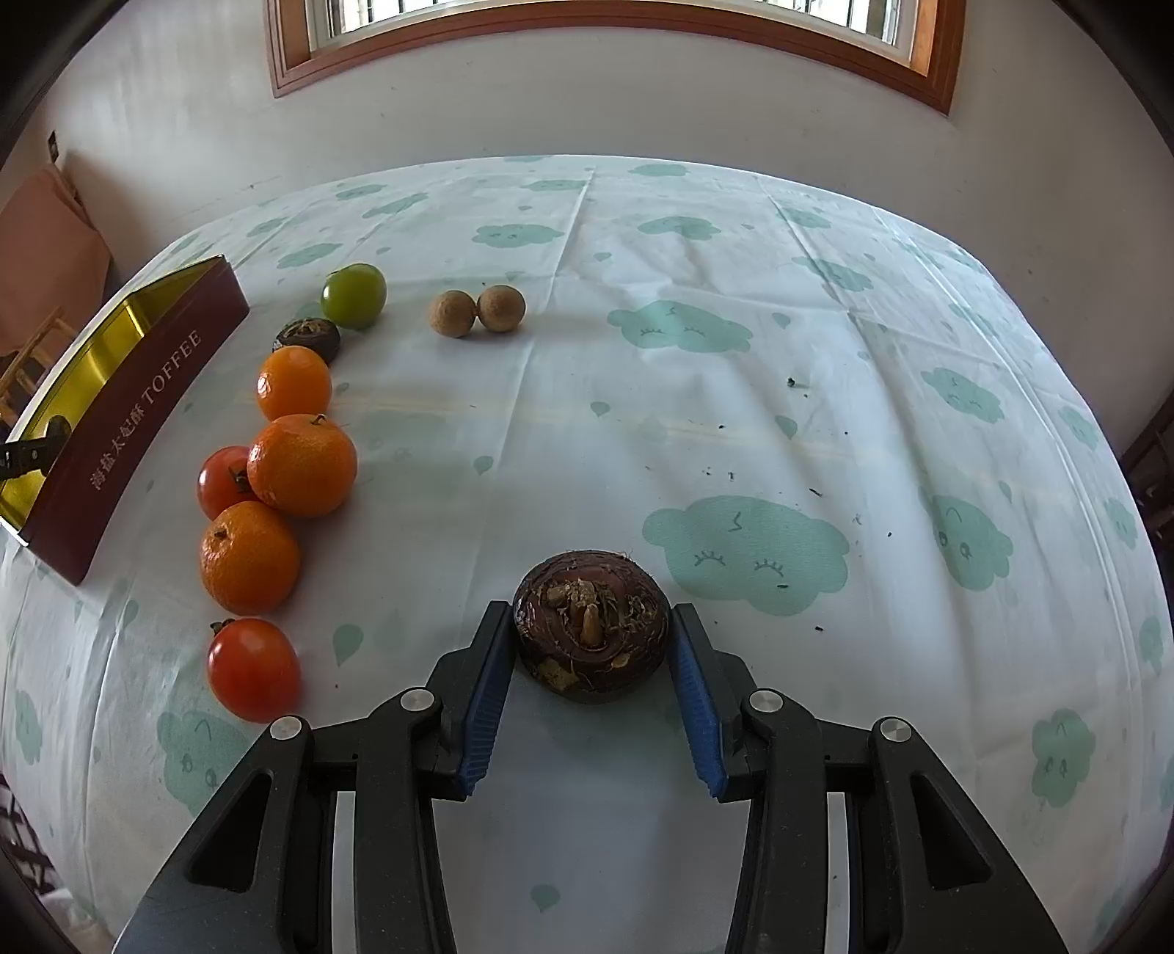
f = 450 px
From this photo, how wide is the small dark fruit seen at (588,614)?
3.6 cm
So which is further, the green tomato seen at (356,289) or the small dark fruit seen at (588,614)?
the green tomato
